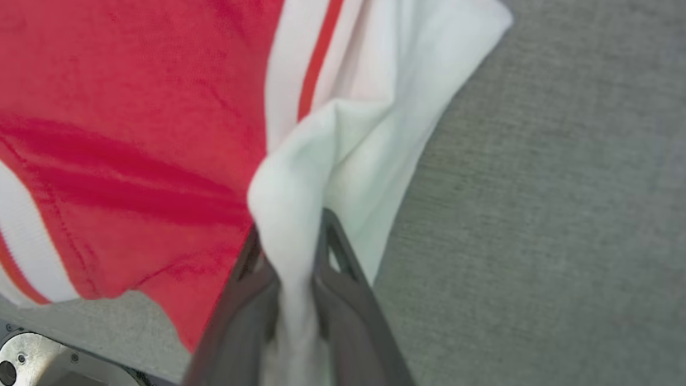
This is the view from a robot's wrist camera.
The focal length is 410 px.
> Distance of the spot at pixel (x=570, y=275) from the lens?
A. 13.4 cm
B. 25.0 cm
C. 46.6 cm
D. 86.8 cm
A
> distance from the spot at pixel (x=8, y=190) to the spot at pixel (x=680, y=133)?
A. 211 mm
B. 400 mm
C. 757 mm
A
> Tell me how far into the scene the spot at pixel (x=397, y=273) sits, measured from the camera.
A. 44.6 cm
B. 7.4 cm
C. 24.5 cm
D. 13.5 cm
D
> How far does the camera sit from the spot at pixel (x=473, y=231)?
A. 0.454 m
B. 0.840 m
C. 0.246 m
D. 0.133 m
D
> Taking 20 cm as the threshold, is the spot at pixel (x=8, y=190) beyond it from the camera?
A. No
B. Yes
A
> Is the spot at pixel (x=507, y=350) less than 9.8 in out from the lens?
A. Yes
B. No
A
